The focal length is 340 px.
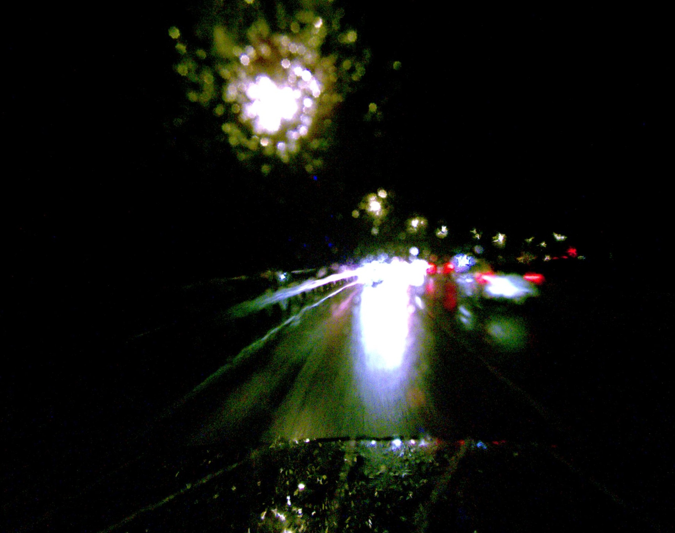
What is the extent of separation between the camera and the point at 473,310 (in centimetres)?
1074

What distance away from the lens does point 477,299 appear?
10240 millimetres

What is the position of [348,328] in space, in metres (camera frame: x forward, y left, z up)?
(8.71, -0.28, -1.56)

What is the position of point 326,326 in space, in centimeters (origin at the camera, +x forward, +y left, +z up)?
(908, 29, -157)

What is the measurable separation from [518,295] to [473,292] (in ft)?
6.61

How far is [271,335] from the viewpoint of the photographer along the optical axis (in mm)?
7874

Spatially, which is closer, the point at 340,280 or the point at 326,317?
the point at 326,317

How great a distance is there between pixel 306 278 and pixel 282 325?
15.8m

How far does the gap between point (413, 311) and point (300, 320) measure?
3765mm

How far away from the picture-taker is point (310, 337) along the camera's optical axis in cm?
787

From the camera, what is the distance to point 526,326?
28.7ft

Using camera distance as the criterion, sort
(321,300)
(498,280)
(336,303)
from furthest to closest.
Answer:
(321,300), (336,303), (498,280)

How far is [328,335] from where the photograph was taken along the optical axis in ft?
25.9

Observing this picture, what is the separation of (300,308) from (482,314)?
5.91 m

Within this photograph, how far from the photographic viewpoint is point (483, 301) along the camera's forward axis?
31.7 ft

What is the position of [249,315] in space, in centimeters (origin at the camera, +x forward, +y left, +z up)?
(782, 197, -110)

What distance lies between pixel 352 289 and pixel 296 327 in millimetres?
10862

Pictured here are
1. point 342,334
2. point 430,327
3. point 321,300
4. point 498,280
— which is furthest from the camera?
point 321,300

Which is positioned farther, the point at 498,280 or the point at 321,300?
the point at 321,300

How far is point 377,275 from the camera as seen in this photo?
22.5m

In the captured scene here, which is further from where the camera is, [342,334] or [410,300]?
[410,300]

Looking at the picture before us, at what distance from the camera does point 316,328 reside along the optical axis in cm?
880

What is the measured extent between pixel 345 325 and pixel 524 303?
4.71 metres
